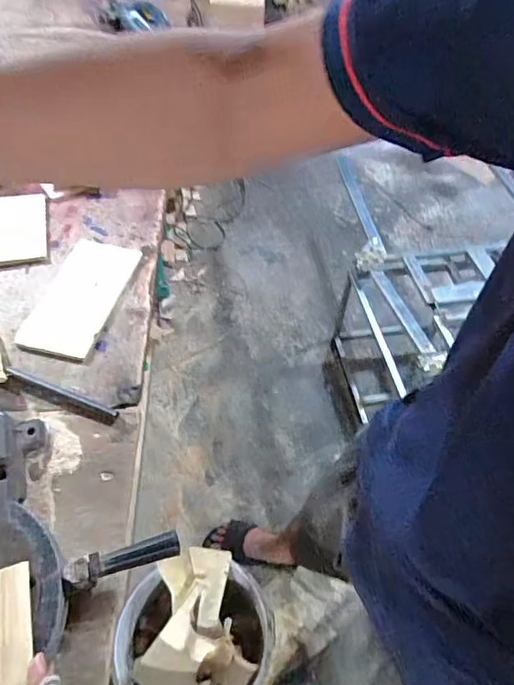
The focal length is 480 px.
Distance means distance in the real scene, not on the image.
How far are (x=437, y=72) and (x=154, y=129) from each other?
0.518ft

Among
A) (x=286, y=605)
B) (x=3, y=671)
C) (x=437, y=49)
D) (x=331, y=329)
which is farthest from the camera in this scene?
(x=331, y=329)

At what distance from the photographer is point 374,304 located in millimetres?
1750

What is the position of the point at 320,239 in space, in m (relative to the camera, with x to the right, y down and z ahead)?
(0.259, -0.420, 1.936)

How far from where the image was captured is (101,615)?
568 millimetres

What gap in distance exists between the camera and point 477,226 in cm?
206.4

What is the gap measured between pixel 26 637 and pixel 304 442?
1.07 metres

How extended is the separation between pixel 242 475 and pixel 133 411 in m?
0.80

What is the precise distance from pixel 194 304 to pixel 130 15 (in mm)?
891

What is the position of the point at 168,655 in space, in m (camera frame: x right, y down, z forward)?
(-0.174, 0.617, 0.976)

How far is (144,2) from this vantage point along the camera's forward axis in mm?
1461

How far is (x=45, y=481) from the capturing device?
2.156 ft

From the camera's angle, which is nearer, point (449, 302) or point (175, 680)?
point (175, 680)

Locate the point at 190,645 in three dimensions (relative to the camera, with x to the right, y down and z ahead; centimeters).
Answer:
(-12.7, 58.4, 95.2)

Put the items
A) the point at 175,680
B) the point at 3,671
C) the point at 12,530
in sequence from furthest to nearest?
the point at 175,680 → the point at 12,530 → the point at 3,671

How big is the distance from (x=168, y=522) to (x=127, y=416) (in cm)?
73.0

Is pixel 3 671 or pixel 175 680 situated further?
pixel 175 680

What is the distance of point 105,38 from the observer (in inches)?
53.01

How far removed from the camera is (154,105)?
0.884 feet

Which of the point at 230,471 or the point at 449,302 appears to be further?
the point at 230,471

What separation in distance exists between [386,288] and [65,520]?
96.1 cm

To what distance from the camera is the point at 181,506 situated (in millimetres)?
1372

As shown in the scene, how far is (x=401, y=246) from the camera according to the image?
210.9 centimetres
